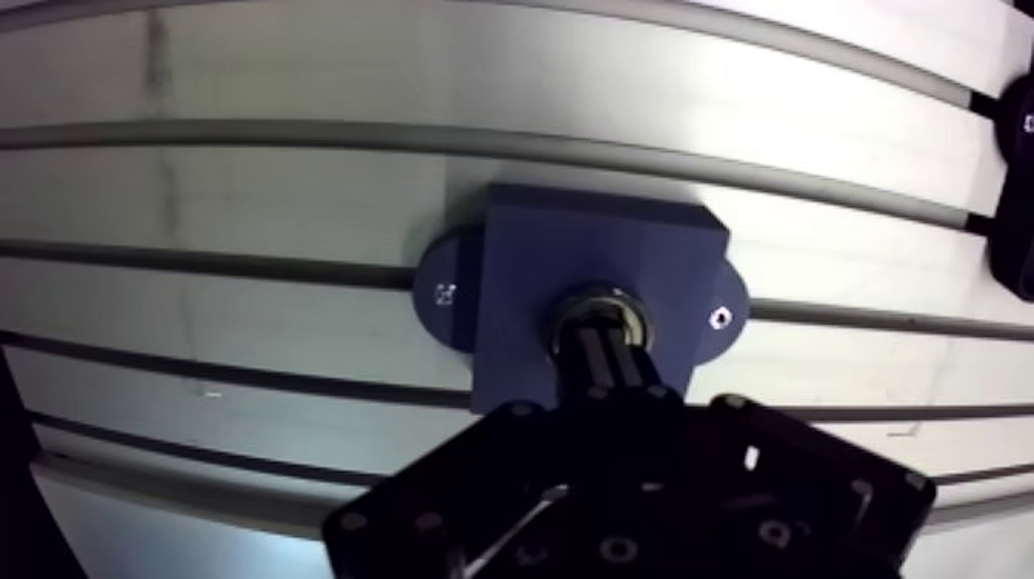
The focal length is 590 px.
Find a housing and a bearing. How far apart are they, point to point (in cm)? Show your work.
Housing: at (600, 239), depth ≈ 17.2 cm
Bearing: at (603, 293), depth ≈ 17.7 cm
Gap in the image plane ≈ 1.6 cm
Depth gap = 17.7 - 17.2 = 0.5 cm
Distance = √(gap in the image plane² + depth gap²) = √(1.6² + 0.5²) = 1.7 cm
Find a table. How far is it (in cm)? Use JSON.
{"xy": [308, 94], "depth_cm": 17.6}
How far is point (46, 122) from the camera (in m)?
0.176
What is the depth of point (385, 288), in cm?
20.8
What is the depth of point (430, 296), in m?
0.198
